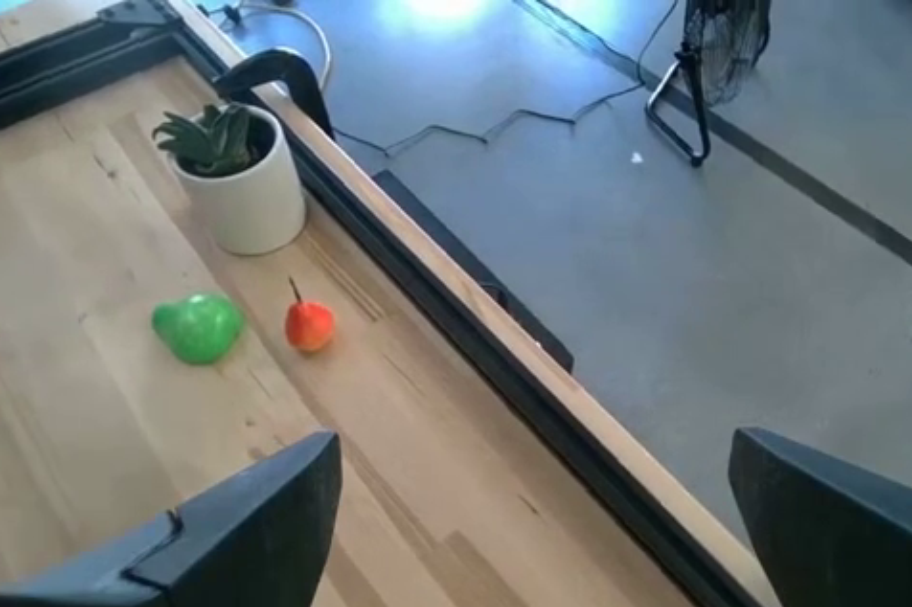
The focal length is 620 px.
To keep clear of the green fruit located at (x=200, y=328), which way should the gripper head, left or right, from the camera's view? Right.
Someone directly behind the camera, looking where it looks, wants to face the green fruit located at (x=200, y=328). Should they turn right or left? Left.
Trimming the image from the top edge downward, which of the potted plant or the green fruit located at (x=200, y=328) stays visible longer? The green fruit.
Does moving the potted plant to the image centre require decreasing its x-coordinate? No.
